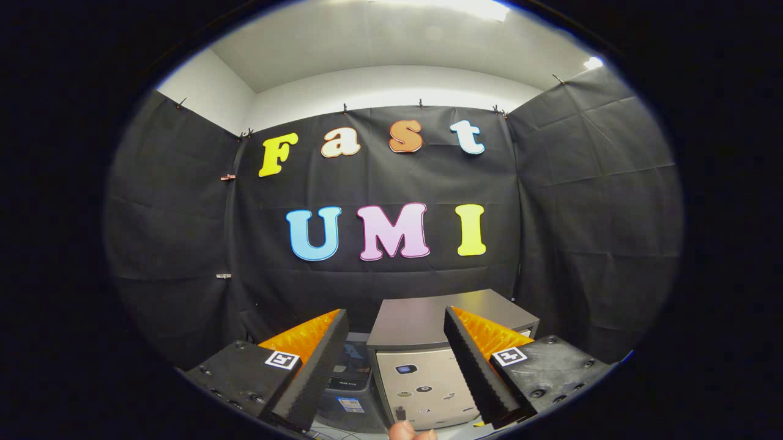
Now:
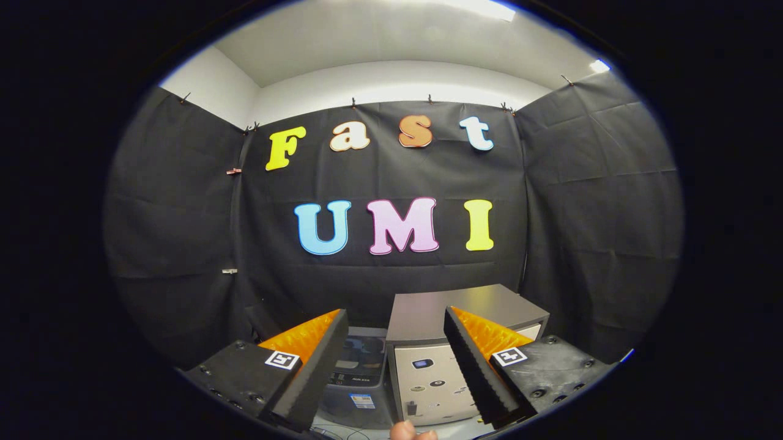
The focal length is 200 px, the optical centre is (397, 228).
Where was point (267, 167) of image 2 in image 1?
[260, 174]
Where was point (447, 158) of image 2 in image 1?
[438, 163]
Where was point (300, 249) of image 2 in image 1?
[291, 255]
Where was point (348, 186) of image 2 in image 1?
[339, 192]
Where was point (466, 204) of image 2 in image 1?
[457, 209]
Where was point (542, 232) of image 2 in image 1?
[535, 235]
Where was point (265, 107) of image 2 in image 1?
[260, 113]
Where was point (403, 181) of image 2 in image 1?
[393, 186]
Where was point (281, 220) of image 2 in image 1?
[273, 226]
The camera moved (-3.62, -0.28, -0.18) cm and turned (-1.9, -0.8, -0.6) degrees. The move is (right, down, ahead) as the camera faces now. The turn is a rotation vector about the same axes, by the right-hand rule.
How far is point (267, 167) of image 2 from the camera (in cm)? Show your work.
Same point in image 1: (260, 174)
Lens distortion: too large to triangulate
Depth: about 102.9 cm
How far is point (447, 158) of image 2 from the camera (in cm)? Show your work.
Same point in image 1: (438, 163)
Lens distortion: too large to triangulate
Depth: about 104.6 cm
